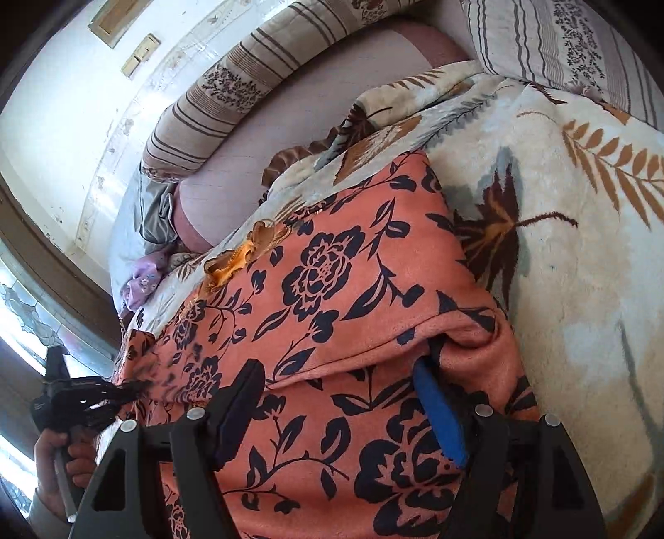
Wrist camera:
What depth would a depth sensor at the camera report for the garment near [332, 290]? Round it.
Approx. 14 cm
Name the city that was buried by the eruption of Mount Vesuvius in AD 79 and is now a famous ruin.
The city was Pompeii, in what is now Italy.
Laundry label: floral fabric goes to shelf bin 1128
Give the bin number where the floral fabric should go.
Bin 1128
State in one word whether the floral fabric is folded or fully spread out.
Folded
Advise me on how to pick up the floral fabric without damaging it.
Grip an edge gently and lift slowly.
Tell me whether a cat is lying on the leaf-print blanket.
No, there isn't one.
